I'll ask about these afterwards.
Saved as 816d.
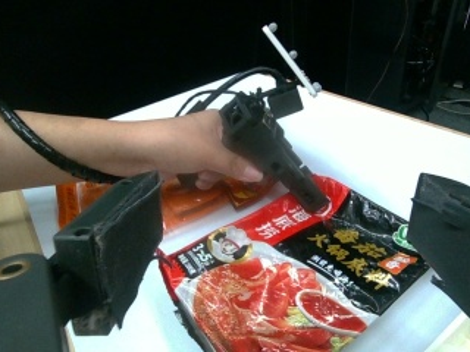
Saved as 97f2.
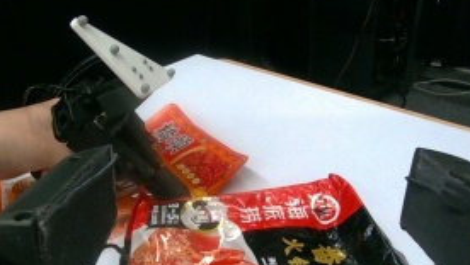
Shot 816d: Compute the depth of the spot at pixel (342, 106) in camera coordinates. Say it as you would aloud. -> Fifty-three centimetres.
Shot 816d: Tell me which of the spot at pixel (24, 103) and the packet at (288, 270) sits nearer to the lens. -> The packet at (288, 270).
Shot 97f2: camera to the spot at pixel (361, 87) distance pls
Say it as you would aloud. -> One hundred sixty-nine centimetres.
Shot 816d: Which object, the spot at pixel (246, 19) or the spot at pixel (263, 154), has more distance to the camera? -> The spot at pixel (246, 19).
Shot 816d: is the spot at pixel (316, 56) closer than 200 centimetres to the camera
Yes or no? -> Yes.
